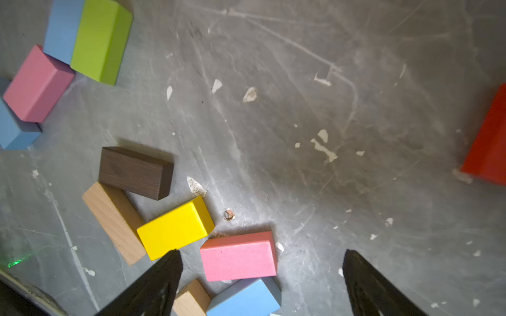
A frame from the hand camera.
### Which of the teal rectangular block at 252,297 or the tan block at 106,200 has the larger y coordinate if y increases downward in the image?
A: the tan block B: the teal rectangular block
B: the teal rectangular block

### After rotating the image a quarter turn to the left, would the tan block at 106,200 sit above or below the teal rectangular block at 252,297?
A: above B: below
B: below

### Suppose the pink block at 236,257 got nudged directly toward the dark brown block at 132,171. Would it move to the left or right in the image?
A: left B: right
A: left

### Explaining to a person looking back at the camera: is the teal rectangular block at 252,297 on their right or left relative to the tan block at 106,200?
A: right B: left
B: left

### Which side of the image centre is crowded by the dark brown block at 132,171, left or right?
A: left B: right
A: left

